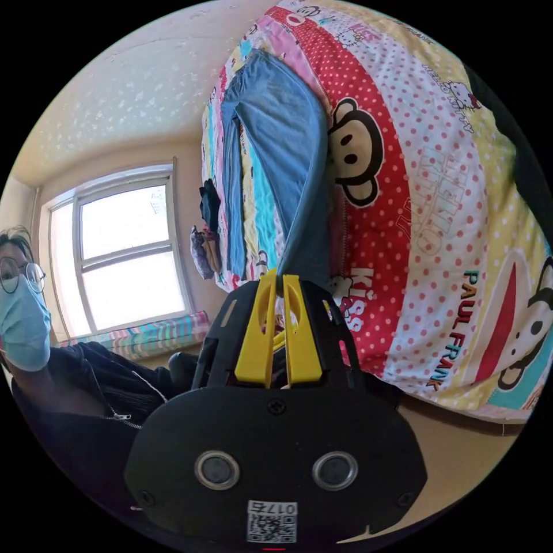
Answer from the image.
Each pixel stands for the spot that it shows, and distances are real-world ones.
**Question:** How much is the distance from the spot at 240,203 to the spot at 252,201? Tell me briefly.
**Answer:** roughly 8.1 centimetres

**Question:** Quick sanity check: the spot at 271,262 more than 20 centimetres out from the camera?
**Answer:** yep

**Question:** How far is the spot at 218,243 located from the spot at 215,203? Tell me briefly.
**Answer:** 24.4 centimetres or so.

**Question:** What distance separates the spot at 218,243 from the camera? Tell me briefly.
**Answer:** Somewhere near 94.0 centimetres.

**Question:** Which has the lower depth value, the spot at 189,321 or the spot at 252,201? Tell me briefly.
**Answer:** Should be the spot at 252,201.

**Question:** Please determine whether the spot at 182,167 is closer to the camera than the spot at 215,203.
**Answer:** nope

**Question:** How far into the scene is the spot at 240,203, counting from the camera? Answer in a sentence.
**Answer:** I'd say 53.2 centimetres.

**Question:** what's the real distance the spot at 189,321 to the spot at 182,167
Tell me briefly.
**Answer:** Around 163.3 centimetres.

